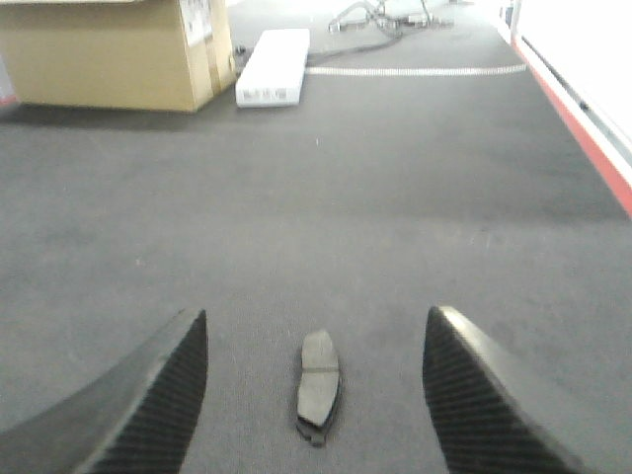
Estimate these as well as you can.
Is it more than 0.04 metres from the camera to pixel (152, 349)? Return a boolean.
True
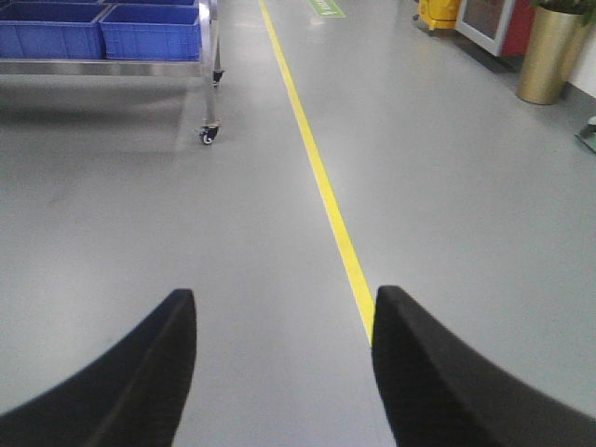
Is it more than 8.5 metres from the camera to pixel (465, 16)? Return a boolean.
False
